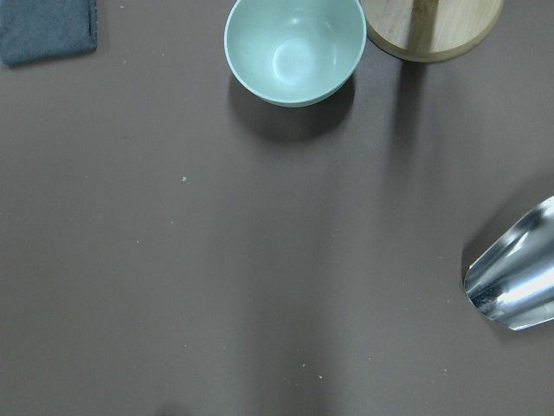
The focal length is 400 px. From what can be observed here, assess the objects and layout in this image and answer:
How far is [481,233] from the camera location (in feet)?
1.269

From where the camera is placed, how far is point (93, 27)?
46.3 cm

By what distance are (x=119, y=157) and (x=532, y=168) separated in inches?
16.89

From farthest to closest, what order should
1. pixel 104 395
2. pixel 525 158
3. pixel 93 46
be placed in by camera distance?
pixel 93 46 → pixel 104 395 → pixel 525 158

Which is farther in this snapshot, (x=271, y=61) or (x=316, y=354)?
(x=271, y=61)

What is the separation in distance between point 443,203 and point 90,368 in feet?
1.324

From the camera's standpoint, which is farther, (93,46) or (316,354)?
(93,46)

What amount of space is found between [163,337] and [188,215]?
0.130 m

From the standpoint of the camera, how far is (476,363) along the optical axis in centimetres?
37.4

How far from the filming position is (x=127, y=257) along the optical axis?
0.433 m

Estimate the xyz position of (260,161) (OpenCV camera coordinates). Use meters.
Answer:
(-0.019, -0.048, 0.425)

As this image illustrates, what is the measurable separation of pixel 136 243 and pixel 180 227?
0.052m

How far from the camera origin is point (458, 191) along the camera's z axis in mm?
394

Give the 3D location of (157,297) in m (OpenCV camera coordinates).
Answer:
(-0.128, 0.096, 0.423)

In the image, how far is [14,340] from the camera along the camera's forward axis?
44.0 cm

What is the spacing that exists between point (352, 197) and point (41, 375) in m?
0.385

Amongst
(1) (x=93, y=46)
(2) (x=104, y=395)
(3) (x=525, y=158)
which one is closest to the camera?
(3) (x=525, y=158)

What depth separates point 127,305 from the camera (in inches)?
16.80

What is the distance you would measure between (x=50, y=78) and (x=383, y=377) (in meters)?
0.493

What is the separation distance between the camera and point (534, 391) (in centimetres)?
36.5

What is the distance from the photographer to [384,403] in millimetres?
381

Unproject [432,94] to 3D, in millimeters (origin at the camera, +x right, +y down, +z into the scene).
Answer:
(157, -114, 408)

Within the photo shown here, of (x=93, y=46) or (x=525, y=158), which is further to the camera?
(x=93, y=46)
